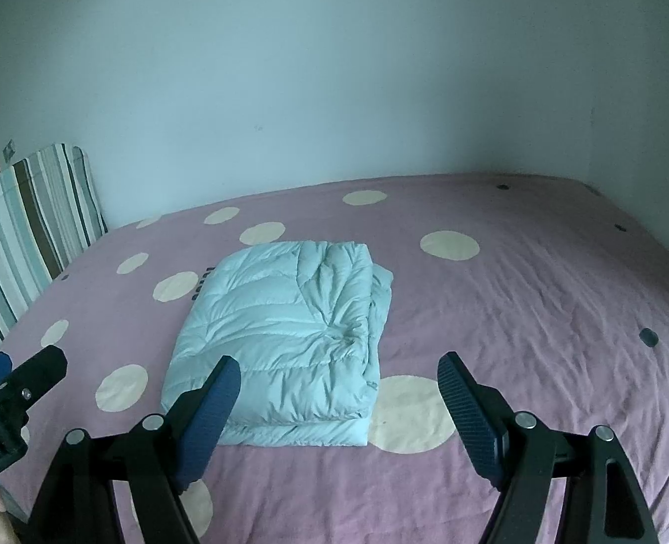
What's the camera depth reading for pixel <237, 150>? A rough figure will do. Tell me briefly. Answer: 892 mm.
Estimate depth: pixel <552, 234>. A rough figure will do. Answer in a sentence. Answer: It's about 494 mm away.
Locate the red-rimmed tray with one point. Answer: The camera can't see the red-rimmed tray from here.
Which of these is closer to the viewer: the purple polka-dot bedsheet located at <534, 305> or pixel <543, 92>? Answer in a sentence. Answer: The nearer one is the purple polka-dot bedsheet located at <534, 305>.
